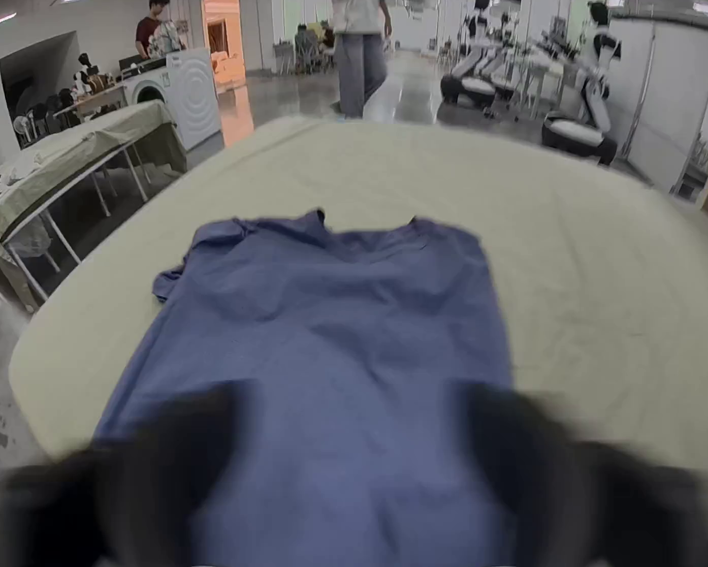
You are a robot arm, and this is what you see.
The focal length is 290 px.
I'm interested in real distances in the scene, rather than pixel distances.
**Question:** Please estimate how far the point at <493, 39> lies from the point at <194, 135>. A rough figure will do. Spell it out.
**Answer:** three hundred sixty-one centimetres

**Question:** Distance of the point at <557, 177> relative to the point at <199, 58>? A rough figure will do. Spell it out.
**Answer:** two hundred sixty-one centimetres

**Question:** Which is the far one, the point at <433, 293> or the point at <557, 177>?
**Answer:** the point at <557, 177>

